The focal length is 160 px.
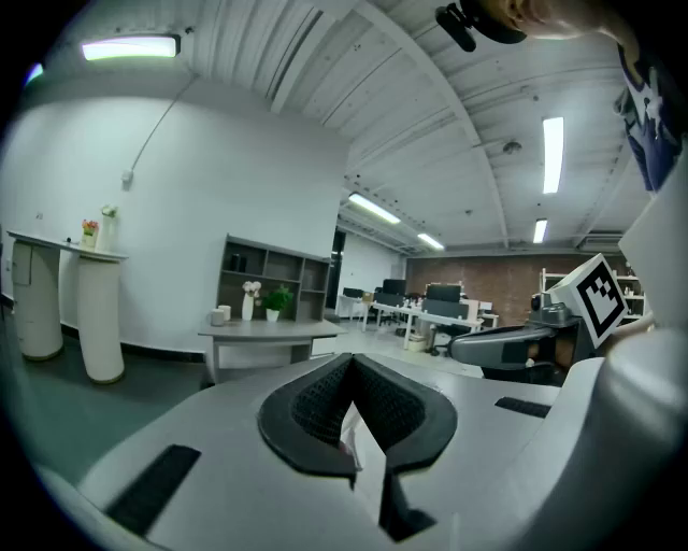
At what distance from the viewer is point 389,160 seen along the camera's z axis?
6.634ft

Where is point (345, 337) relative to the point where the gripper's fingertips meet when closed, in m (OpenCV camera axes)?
(-0.046, 1.236, 3.129)

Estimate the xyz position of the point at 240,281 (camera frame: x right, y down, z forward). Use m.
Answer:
(-0.839, 0.049, 1.138)

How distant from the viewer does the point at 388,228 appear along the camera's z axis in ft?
14.233

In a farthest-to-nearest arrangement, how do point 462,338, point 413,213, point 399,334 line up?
point 399,334 > point 413,213 > point 462,338

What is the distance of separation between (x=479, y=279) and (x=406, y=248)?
2.598m

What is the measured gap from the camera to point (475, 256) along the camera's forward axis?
4283 mm

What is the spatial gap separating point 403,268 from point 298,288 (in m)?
5.108

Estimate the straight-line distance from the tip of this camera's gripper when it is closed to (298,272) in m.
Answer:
1.355

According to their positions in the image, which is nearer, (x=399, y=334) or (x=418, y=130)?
(x=418, y=130)

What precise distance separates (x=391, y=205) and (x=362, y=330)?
2.968 meters

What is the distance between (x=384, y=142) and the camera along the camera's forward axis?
171.1cm

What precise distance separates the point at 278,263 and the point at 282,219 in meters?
0.392

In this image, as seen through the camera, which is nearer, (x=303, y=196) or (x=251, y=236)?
(x=251, y=236)

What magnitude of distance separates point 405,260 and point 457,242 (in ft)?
6.242

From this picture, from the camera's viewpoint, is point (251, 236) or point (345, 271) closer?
point (251, 236)

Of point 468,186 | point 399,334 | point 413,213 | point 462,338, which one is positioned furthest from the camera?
point 399,334

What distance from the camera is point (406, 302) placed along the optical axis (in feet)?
10.293

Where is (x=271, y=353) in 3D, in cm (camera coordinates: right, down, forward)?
(-65.1, 67.2, 124.0)

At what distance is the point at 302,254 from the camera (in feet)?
4.447

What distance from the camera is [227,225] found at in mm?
1073

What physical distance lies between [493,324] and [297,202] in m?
5.112

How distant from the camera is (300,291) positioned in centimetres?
131.8

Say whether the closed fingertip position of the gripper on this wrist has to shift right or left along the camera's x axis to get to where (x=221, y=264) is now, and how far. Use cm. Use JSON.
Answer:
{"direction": "left", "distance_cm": 86.5}

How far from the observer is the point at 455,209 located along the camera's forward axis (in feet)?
9.292

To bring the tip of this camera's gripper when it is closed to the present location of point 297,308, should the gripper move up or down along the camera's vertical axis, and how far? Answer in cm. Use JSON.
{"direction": "down", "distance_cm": 22.3}

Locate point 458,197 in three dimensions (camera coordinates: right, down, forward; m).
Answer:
(2.000, -1.403, 2.434)
